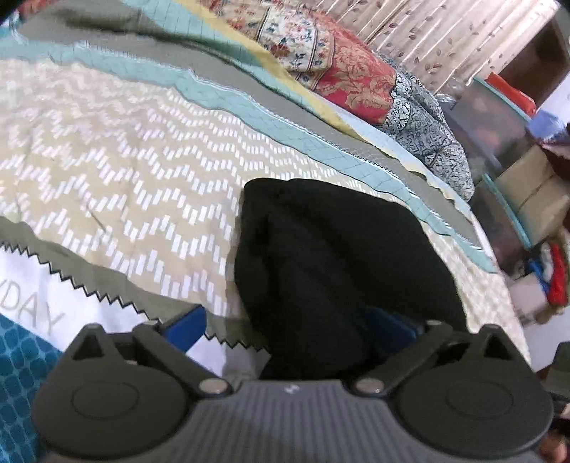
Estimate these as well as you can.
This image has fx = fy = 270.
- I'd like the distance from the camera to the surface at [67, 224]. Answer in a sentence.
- Looking through the camera, the surface at [67, 224] is about 12.4 centimetres away.
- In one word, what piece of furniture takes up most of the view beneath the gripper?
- Bed
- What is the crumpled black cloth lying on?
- The patterned bedspread
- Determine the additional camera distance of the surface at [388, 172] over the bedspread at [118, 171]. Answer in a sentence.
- Behind the bedspread at [118, 171], at a greater camera distance, sits the surface at [388, 172], by 30.4 centimetres.
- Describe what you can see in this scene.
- A crumpled black cloth lies on a bed with a cream and grey patterned cover edged with light blue bands. Dark gripper parts with blue pads are at the bottom of the view, close to the cloth. Patterned fabrics are at the top, and a blurry clutter of other items is on the right.
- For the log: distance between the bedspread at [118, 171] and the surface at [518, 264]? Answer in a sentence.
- The distance of the bedspread at [118, 171] from the surface at [518, 264] is about 109.1 centimetres.
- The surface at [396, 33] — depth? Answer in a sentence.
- The camera is separated from the surface at [396, 33] by 88.2 centimetres.
